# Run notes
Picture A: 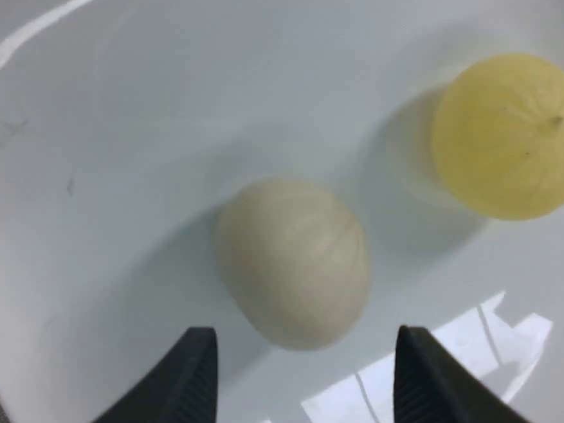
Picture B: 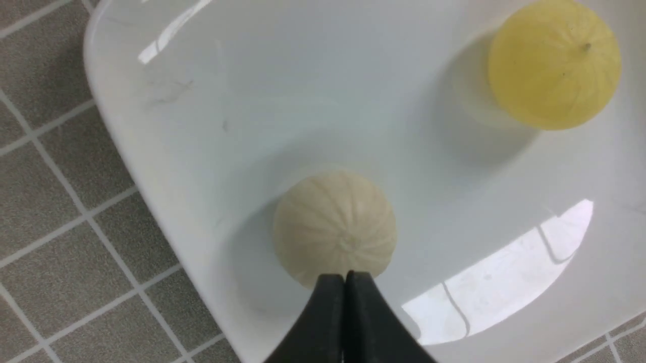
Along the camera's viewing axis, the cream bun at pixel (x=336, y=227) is 0.178 metres out.
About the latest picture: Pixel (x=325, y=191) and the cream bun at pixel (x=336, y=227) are 0.019 metres apart.
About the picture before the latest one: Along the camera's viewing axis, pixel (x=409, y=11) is 0.199 metres out.
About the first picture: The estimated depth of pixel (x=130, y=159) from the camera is 0.180 metres.
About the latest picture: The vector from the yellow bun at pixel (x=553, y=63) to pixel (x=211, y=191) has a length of 0.149 metres.
